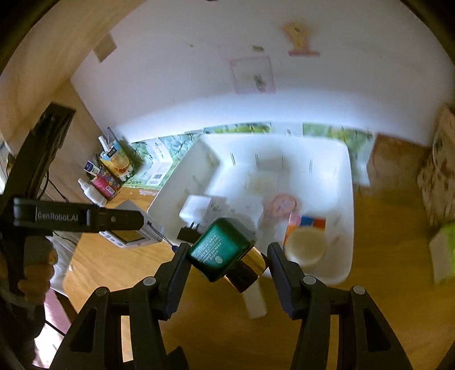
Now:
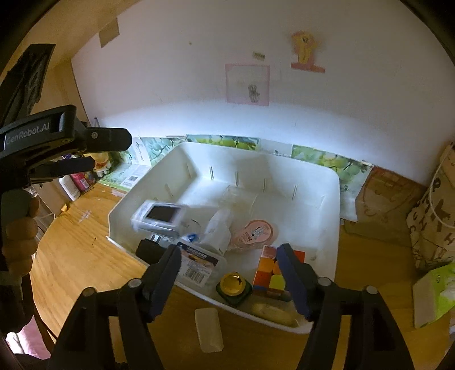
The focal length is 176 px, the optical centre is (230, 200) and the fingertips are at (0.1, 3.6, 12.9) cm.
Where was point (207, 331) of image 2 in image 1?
[252, 299]
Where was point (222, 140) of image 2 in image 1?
[238, 128]
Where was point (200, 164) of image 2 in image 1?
[222, 152]
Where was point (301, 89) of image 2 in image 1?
[301, 73]
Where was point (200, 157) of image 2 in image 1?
[220, 147]
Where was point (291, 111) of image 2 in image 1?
[296, 94]
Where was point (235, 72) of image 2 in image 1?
[239, 66]
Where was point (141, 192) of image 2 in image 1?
[173, 187]
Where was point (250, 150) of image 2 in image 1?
[265, 134]
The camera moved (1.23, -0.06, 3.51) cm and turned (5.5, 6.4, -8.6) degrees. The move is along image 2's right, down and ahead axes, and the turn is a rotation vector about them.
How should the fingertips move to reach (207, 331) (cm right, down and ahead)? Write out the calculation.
Same point in image 1: (252, 299)
Lens distortion: too large to triangulate
Depth: about 15.5 cm
Right of the camera: about -2.5 cm
Down from the camera: about 14.5 cm
From the fingertips = (right, down, depth) - fingertips = (-2.5, 14.5, 15.5) - (0.1, 3.6, 12.9) = (-2.6, 10.9, 2.6) cm
Between the fingers? no
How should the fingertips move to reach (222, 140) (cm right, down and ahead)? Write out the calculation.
Same point in image 1: (238, 128)
Lens distortion: small
Without the rotation = (238, 128) rotated by (-5.5, -6.4, 8.6) degrees = (228, 148)
Shift in y = 148 - 140 = 8 px, too small to triangulate
Depth: about 32.2 cm
Right of the camera: about -1.5 cm
Down from the camera: about -11.5 cm
From the fingertips = (right, down, depth) - fingertips = (-1.5, -11.5, 32.2) - (0.1, 3.6, 12.9) = (-1.6, -15.1, 19.3) cm
Between the fingers? no
